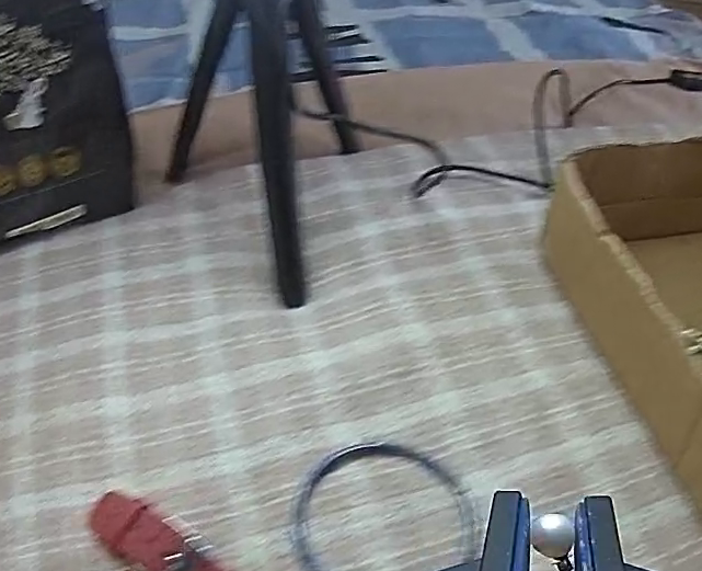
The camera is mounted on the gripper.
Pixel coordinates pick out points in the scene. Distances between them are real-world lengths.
From pixel (222, 540), how far is pixel (39, 386)?
4.8 inches.
So how far away from us is pixel (249, 172) in this picture?
16.1 inches.
In terms of depth, which comes first from the camera: pixel (240, 212) or pixel (573, 224)?
Pixel (573, 224).
Estimate the distance from the camera to pixel (222, 540).
9.6 inches.
What's the straight distance from pixel (240, 212) over to pixel (269, 394)?
5.1 inches.
